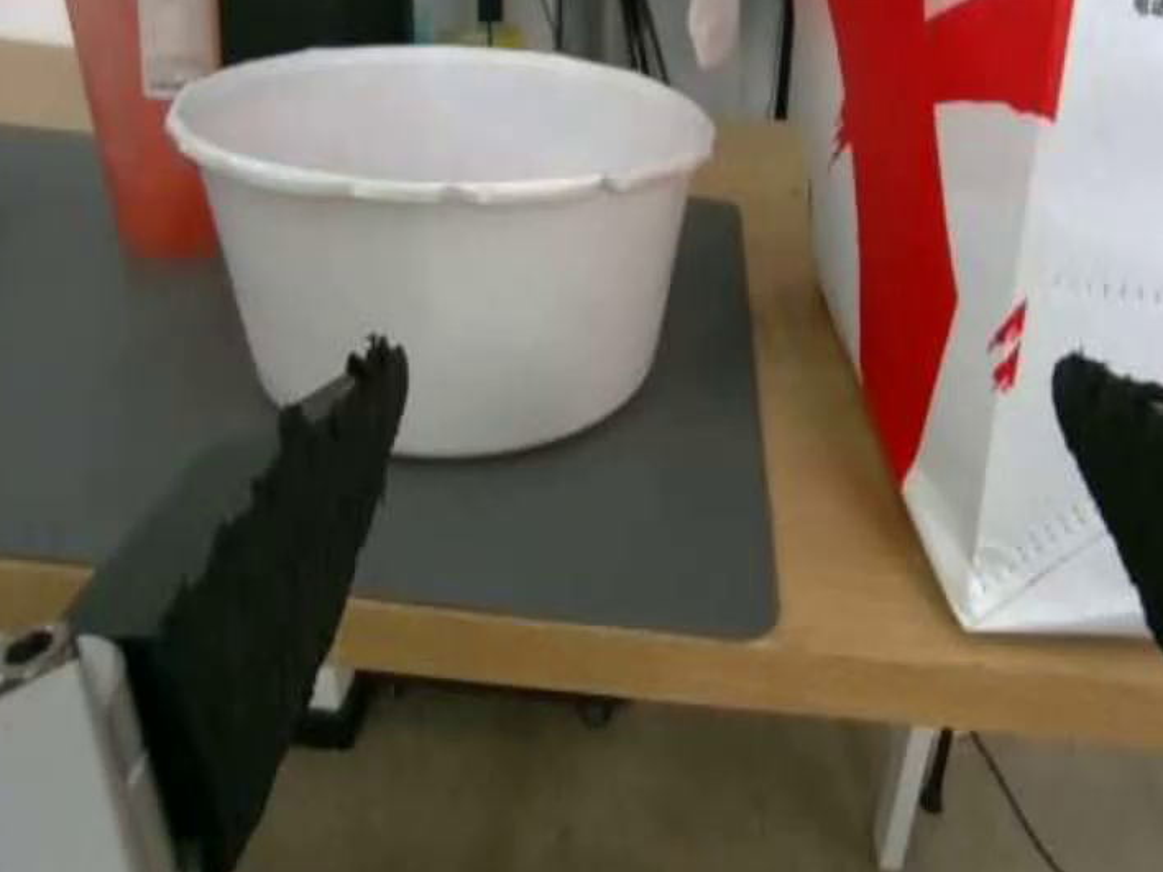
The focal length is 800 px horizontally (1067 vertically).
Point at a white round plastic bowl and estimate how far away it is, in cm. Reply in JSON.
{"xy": [470, 206], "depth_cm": 27.2}
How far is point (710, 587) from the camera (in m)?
0.287
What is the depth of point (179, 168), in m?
0.440
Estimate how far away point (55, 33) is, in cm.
87.1
